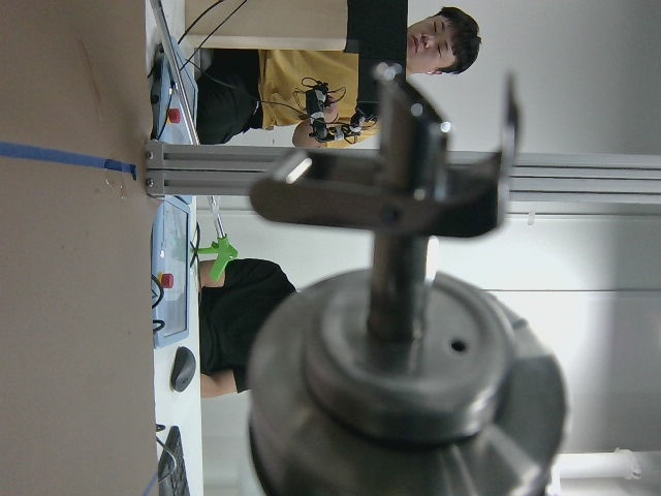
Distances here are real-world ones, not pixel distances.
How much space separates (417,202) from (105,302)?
0.440 metres

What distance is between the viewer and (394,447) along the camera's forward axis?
127 millimetres

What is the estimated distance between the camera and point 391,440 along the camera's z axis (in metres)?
0.127

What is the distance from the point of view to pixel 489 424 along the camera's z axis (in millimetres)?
130

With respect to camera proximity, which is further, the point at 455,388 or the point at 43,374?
the point at 43,374

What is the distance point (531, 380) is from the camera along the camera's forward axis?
0.461 ft

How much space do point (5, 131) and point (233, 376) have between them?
1.494 metres

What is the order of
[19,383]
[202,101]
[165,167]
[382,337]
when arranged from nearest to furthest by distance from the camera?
[382,337] → [19,383] → [165,167] → [202,101]

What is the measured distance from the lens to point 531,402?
0.136 m

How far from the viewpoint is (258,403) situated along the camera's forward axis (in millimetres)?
144

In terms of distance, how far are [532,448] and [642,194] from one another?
0.624 metres

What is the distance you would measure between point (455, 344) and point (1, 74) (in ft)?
1.120

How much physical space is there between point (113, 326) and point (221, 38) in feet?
3.041

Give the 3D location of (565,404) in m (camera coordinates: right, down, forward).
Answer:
(0.067, 0.045, 0.136)

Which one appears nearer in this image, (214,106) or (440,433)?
(440,433)

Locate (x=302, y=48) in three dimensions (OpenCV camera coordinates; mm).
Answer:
(-78, -520, 1253)

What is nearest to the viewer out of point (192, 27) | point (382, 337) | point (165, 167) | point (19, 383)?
point (382, 337)

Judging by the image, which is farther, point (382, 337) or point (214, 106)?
point (214, 106)

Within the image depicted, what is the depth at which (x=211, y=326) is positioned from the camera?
1650 mm

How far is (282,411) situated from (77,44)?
41.7cm

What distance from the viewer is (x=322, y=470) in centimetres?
12.5

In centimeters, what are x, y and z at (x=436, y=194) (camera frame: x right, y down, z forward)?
(2.8, -1.4, 12.9)

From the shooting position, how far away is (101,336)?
0.475 m
